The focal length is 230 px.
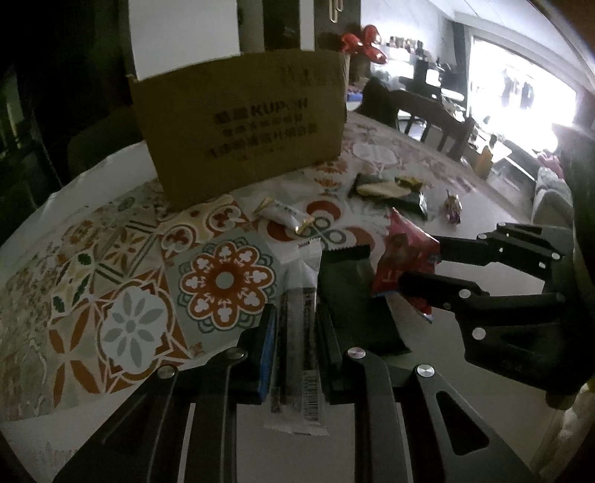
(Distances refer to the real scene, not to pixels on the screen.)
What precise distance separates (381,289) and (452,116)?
55.7 cm

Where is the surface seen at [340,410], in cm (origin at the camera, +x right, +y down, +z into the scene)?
(2.7, 9.2, 10.8)

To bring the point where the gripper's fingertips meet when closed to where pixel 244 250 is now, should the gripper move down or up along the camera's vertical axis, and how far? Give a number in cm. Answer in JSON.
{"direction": "up", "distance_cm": 3.7}

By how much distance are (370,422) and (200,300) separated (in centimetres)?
14.4

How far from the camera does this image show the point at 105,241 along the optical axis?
20.5 centimetres

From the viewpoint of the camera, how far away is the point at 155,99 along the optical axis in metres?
0.131

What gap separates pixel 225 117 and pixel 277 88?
2.32 inches

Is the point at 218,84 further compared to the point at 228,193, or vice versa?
the point at 228,193

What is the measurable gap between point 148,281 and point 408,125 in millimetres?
683

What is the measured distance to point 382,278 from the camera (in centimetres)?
13.9

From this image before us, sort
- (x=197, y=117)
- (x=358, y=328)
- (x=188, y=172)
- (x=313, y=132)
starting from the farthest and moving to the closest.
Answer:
(x=313, y=132) → (x=188, y=172) → (x=197, y=117) → (x=358, y=328)

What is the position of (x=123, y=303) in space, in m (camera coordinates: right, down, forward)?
(-0.148, 0.044, 0.154)

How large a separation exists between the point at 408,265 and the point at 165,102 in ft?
0.745

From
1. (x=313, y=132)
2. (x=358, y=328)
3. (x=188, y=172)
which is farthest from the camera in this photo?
(x=313, y=132)

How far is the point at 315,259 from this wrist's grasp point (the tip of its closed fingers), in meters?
0.033

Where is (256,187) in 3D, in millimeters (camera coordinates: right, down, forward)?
(-44, -74, 250)

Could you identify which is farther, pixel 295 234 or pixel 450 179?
pixel 450 179

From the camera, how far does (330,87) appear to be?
0.204m

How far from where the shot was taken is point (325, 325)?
3.74 inches

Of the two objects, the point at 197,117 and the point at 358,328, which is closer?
the point at 358,328

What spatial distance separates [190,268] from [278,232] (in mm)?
83

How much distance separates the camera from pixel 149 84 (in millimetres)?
119

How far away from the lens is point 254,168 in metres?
0.240

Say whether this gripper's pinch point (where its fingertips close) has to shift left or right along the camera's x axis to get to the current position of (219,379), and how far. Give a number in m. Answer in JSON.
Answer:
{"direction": "left", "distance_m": 0.024}

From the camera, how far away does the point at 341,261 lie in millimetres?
174

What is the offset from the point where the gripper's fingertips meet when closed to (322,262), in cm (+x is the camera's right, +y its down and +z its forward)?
(2.2, -2.8, 4.4)

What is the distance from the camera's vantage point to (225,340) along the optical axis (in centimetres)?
13.9
